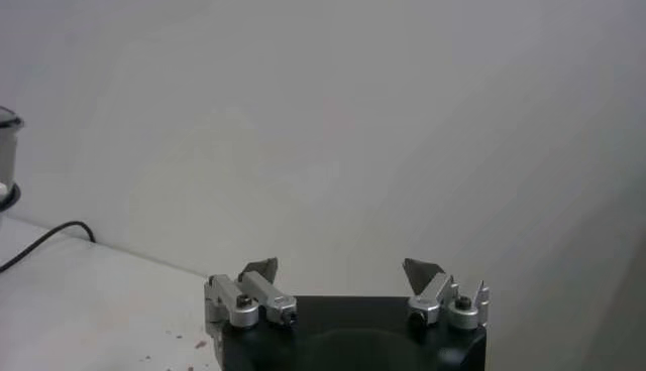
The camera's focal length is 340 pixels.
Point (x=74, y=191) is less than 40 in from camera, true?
Yes.
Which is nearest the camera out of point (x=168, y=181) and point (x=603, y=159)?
point (x=603, y=159)
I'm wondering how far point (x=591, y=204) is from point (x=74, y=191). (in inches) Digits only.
32.6
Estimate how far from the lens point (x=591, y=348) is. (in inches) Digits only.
19.9
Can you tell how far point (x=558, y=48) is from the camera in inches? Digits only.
17.8
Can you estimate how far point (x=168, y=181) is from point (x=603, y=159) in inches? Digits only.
25.9
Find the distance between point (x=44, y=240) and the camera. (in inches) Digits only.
19.5
